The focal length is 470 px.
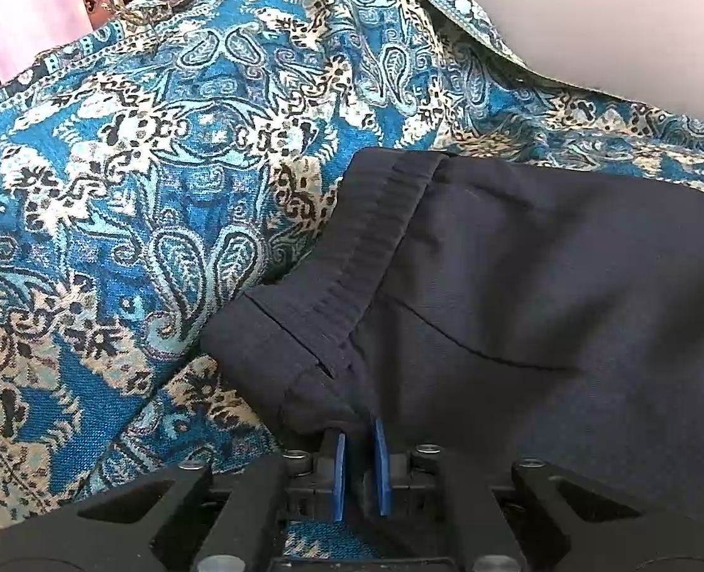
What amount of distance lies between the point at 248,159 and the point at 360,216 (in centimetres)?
9.5

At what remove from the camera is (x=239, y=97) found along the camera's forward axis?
285 millimetres

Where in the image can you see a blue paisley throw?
[145,205]

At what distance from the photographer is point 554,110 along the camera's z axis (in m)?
0.408

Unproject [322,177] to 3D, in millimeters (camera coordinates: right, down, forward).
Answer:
(-20, -72, 304)

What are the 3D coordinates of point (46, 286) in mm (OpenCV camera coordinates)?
(-151, -2, 197)

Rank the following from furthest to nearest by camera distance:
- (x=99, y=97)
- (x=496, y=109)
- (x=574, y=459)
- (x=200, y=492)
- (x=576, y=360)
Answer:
(x=496, y=109)
(x=99, y=97)
(x=576, y=360)
(x=574, y=459)
(x=200, y=492)

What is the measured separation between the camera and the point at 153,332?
0.218m

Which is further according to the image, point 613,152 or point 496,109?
point 496,109

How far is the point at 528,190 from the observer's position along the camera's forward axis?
7.90 inches

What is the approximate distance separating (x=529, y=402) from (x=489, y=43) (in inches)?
14.98

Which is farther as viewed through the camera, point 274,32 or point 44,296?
point 274,32

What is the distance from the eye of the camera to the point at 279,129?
0.961ft

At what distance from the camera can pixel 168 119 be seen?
0.260 meters

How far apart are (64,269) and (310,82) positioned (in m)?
0.213

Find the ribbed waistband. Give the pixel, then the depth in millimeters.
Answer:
(365, 249), 212 millimeters

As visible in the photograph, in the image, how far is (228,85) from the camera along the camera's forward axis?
0.287m

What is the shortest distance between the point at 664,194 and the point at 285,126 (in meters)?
0.228

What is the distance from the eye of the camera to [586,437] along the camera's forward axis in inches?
5.23
